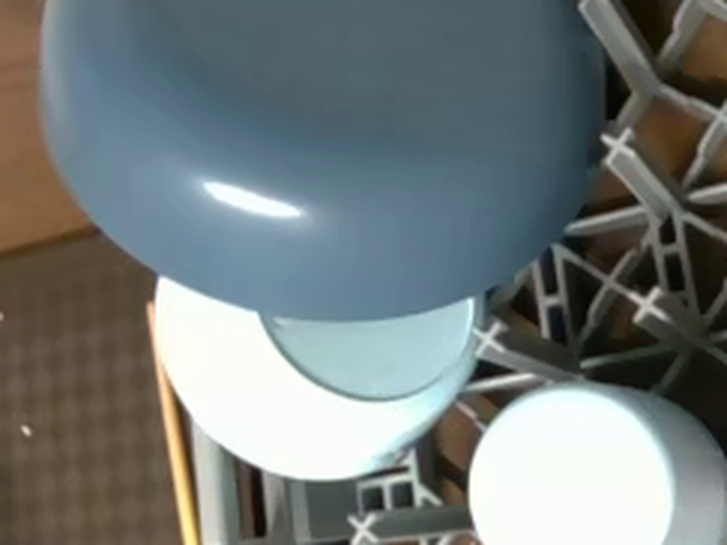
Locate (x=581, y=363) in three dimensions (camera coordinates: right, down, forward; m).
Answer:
(0.085, 0.035, 0.367)

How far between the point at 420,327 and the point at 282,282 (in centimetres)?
5.5

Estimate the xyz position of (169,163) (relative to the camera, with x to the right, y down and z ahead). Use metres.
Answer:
(-0.054, -0.031, 0.296)

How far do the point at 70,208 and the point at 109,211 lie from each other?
0.234 m

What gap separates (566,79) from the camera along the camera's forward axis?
1.071ft

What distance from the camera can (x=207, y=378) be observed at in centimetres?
33.7

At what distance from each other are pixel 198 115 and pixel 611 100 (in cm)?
17.1

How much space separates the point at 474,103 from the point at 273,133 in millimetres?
62

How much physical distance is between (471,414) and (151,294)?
0.184 metres

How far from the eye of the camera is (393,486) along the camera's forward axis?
15.57 inches

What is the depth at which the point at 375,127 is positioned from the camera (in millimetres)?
297

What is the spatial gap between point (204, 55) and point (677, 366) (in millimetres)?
194

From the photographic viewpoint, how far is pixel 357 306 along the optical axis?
0.307 meters

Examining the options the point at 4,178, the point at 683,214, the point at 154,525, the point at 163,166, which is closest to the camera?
the point at 163,166

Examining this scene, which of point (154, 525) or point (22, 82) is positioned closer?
point (154, 525)

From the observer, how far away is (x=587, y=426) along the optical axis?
25.1cm

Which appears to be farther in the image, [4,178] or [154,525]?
[4,178]

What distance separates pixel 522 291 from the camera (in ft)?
1.265

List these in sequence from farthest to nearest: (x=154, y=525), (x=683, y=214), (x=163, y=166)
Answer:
1. (x=154, y=525)
2. (x=683, y=214)
3. (x=163, y=166)

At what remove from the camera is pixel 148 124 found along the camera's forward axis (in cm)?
29.8

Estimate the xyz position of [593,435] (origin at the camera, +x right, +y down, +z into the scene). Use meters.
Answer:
(0.061, 0.043, 0.249)

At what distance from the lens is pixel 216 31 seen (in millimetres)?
305

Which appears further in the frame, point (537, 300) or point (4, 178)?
point (4, 178)
